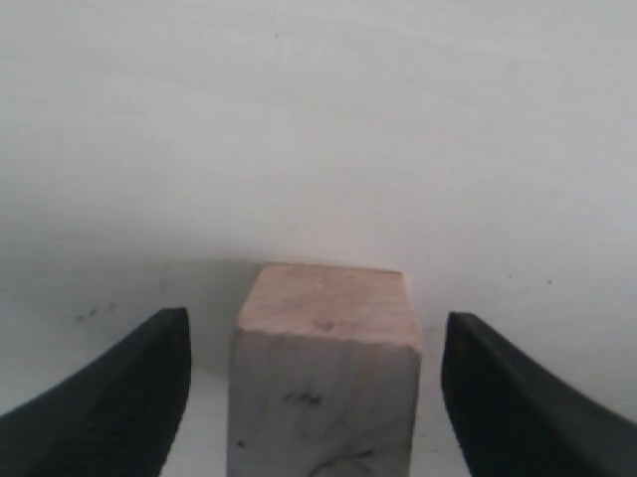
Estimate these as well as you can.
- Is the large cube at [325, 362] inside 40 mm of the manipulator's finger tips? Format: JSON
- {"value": true}
